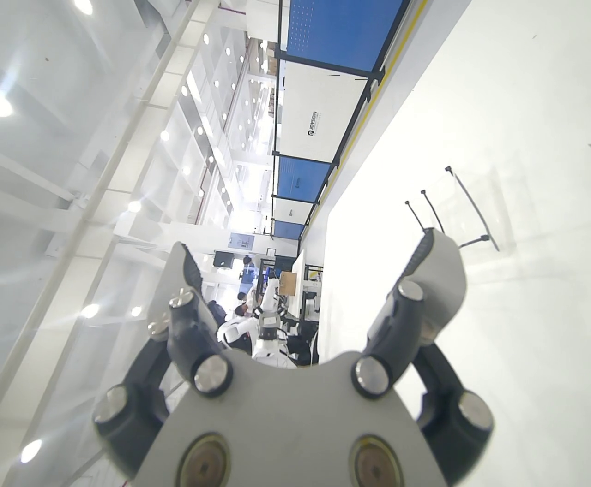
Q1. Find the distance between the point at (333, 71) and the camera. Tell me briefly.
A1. The depth of the point at (333, 71) is 2.1 metres.

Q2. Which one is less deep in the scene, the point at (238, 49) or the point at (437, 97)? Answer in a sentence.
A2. From the camera's viewpoint, the closer of the point at (238, 49) and the point at (437, 97) is the point at (437, 97).

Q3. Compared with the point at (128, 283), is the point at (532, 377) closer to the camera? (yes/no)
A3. yes

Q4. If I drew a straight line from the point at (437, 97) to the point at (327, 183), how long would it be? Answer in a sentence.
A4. The point at (437, 97) and the point at (327, 183) are 3.5 metres apart.

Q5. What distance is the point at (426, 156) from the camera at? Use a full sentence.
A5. The distance between the camera and the point at (426, 156) comes out to 0.3 metres.

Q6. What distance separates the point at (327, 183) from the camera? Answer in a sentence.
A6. The point at (327, 183) appears at a camera distance of 3.8 metres.

